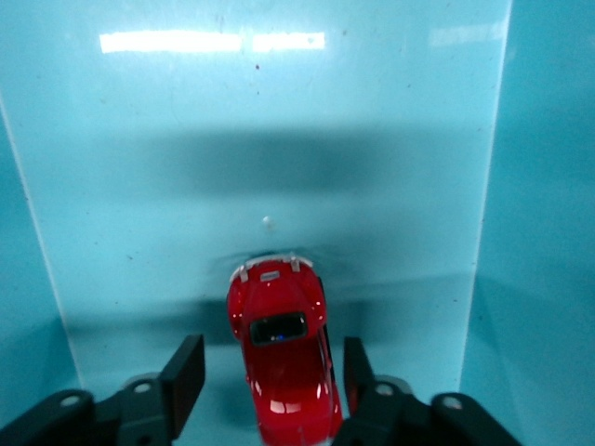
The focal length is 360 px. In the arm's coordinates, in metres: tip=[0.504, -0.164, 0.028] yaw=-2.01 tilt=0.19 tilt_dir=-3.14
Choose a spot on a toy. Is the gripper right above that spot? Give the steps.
Toy: at (275, 297)
Going straight down, the gripper lands at: (276, 355)
Offset right in the image ≈ 0.000 m
Offset up in the image ≈ 0.031 m
Image right, in the arm's axes = (cos(yaw), sin(yaw)) = (cos(-2.01), sin(-2.01)) = (-0.425, -0.905)
Image up, in the arm's axes = (-sin(yaw), cos(yaw)) = (0.905, -0.425)
Move = offset right · image right + offset up · image up = 0.000 · (-0.425, -0.905) + 0.031 · (0.905, -0.425) = (0.028, -0.013) m
New position = tip + move = (0.504, -0.164) + (0.028, -0.013) = (0.532, -0.177) m
Length of the move = √(0.028² + (-0.013)²) = 0.031 m
Lined up (within 0.02 m)? 0.031 ≥ 0.02, so no
